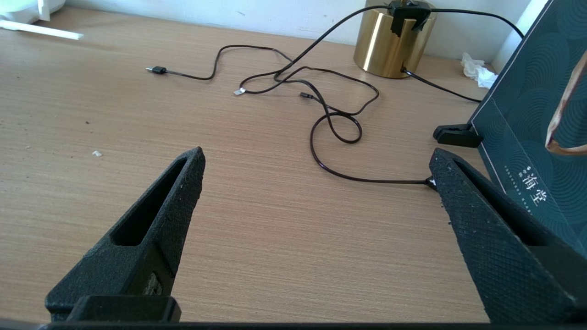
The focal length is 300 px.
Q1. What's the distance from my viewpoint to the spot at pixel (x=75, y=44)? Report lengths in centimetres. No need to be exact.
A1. It's roughly 50 centimetres from the lens.

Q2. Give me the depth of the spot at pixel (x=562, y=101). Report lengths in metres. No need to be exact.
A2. Roughly 0.29 metres.

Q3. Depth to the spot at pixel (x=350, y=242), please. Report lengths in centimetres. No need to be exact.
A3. 30 centimetres, roughly.

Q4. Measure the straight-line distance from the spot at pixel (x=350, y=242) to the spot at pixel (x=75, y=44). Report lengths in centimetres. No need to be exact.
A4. Straight line: 55 centimetres.

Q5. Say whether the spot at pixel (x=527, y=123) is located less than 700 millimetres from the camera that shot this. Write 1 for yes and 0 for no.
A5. 1

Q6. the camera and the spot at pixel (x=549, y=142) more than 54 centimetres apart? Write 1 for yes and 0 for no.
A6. 0

